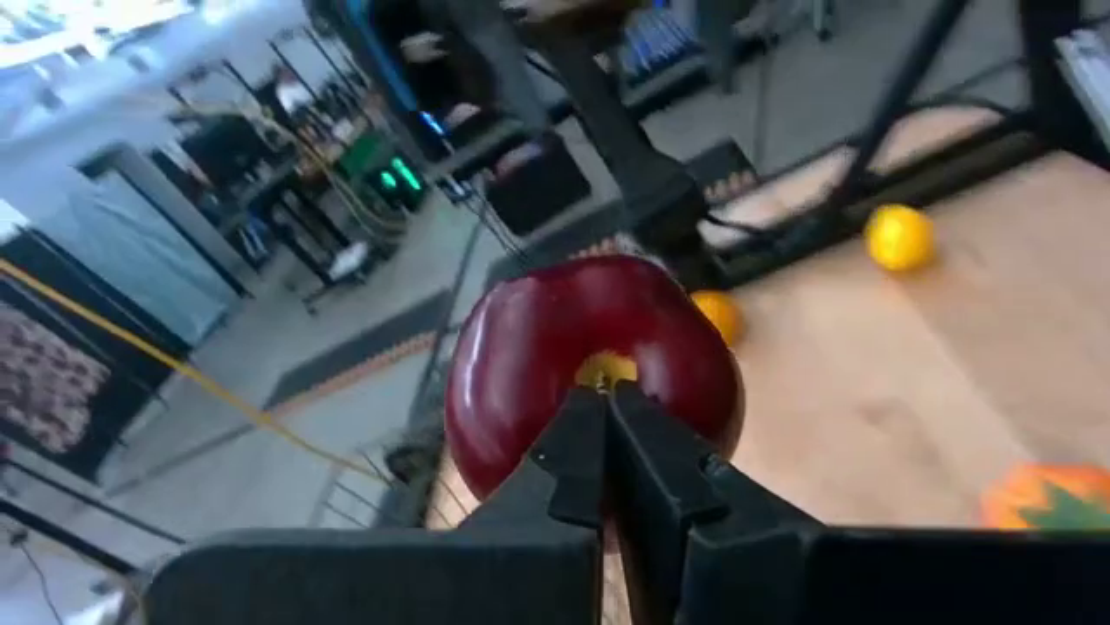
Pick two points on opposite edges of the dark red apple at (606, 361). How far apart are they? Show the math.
Physical span ≈ 6.0 cm
Opposite edges: (447, 397), (720, 336)
Span in pixels = √((720 − 447)² + (397 − 336)²) = 280 px
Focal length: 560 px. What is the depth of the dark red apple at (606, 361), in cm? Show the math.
Depth = focal length × physical span / span in pixels = 560 × 6.0 / 280 = 12.0 cm
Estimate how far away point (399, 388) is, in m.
2.666
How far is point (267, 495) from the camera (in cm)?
264.2
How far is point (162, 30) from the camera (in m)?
3.843
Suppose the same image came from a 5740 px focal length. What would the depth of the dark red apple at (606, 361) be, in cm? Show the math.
Depth = focal length × physical span / span in pixels = 5740 × 6.0 / 280 = 123.0 cm
